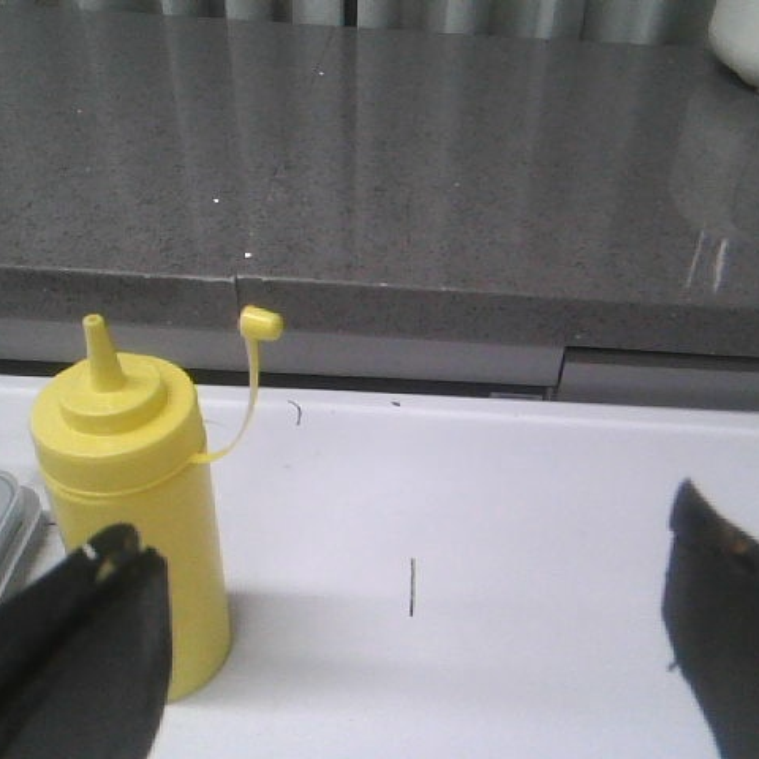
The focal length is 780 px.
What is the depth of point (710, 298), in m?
0.508
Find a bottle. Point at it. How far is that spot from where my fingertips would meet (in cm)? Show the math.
Where the fingertips would meet: at (415, 575), depth ≈ 11.7 cm
Bottle: at (117, 422), depth ≈ 27.8 cm
Forward = object depth - fingertip depth = 27.8 - 11.7 = 16.1 cm
Right of the fingertips ≈ -10.2 cm
Down from the fingertips ≈ -1.0 cm
Total distance = √(forward² + right² + down²) = √(16.1² + (-10.2)² + (-1.0)²) = 19.1 cm
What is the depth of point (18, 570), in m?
0.419
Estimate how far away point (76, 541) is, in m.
0.300
